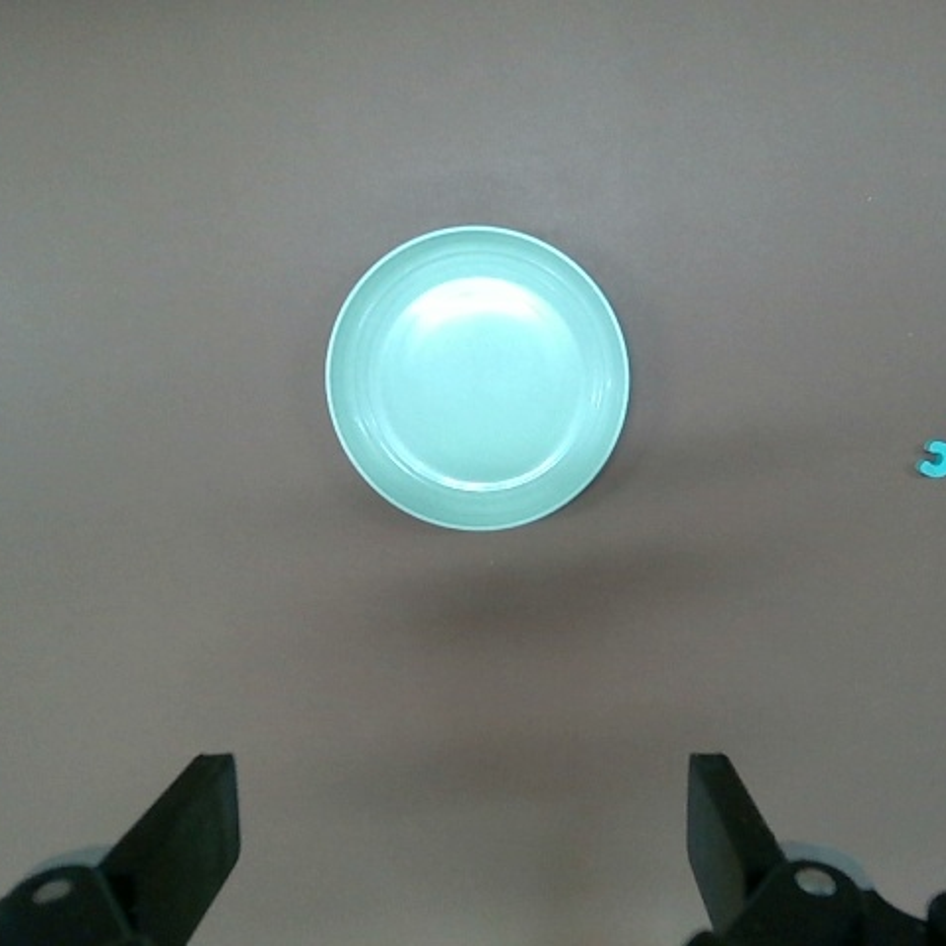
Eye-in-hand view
how much distance between gripper fingers and the mint green plate seen at <477, 363>
Measure in m. About 0.373 metres
